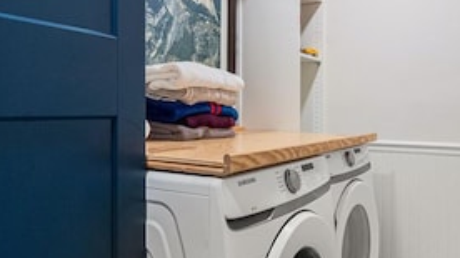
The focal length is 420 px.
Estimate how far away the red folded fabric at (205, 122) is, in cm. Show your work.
Edge pixels: (181, 121), (236, 122)
True size ≈ 21.4 cm
Apparent size = √((236 - 181)² + (122 - 121)²) = 55 px
Depth = focal length · true size / apparent size = 420 · 21.4 / 55 = 163.4 cm
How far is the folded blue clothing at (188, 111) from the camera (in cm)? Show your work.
Edge pixels: (146, 109), (238, 115)
True size ≈ 33.9 cm
Apparent size = √((238 - 146)² + (115 - 109)²) = 92 px
Depth = focal length · true size / apparent size = 420 · 33.9 / 92 = 154.8 cm
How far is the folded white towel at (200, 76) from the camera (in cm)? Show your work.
Edge pixels: (145, 77), (242, 79)
True size ≈ 34.5 cm
Apparent size = √((242 - 145)² + (79 - 77)²) = 97 px
Depth = focal length · true size / apparent size = 420 · 34.5 / 97 = 149.4 cm
